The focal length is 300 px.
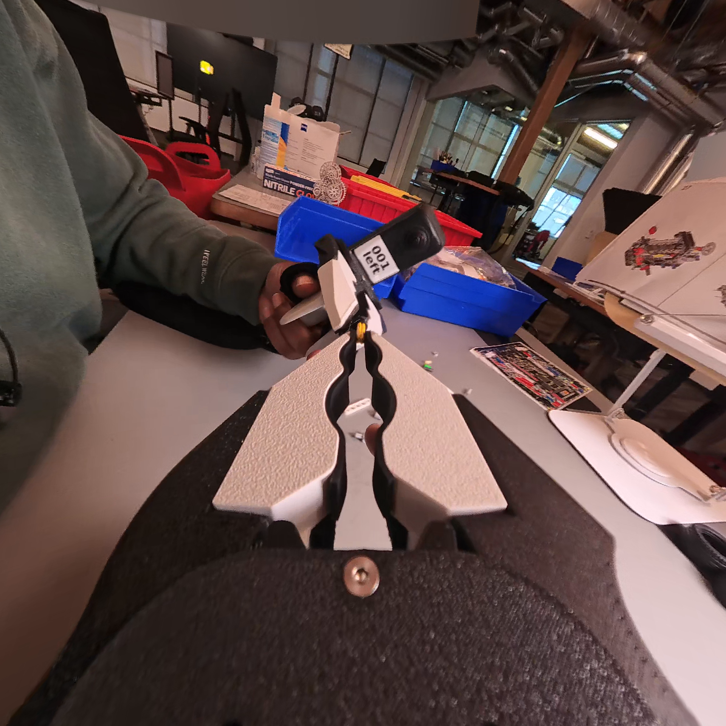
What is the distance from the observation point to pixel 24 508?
6.75 inches

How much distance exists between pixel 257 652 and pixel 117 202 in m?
0.416

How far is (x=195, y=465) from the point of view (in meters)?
0.072

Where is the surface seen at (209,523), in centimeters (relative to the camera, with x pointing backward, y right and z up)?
(-6.0, -3.0, -3.2)

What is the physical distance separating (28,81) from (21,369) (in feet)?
0.616

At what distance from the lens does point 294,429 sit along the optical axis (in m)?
0.082

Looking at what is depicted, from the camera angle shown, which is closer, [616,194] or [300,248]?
[300,248]

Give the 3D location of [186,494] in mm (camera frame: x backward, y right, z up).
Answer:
(-66, -38, -28)

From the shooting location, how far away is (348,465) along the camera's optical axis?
264mm

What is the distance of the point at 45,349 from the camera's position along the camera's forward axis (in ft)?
0.656

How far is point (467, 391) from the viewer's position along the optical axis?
0.426 meters

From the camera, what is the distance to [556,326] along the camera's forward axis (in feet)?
11.163

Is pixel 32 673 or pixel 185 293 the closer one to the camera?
pixel 32 673

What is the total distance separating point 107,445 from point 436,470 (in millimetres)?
244

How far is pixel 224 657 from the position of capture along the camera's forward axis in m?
0.041

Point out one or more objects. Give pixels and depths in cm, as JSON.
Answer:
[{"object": "printed sheet", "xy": [530, 373], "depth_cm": 54.4}, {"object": "open instruction booklet", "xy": [667, 251], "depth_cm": 39.1}, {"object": "grey desk", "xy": [165, 393], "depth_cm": 26.4}, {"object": "red bin", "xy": [377, 200], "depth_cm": 78.3}]

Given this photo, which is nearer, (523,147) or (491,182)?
(491,182)

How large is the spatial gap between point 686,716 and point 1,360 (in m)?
0.274
